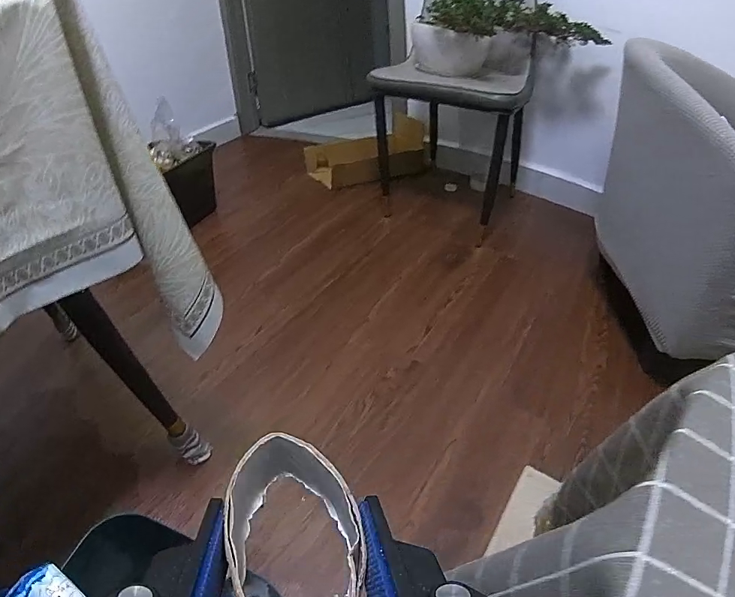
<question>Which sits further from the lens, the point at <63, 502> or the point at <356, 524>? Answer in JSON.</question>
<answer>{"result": "point at <63, 502>"}</answer>
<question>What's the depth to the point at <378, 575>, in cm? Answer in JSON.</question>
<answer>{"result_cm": 8.5}</answer>
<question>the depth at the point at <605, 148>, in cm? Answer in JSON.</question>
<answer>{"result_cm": 133.7}</answer>
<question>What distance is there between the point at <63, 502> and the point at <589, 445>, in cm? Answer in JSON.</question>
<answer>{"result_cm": 96.3}</answer>
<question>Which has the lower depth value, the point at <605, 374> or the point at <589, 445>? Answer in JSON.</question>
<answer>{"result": "point at <589, 445>"}</answer>
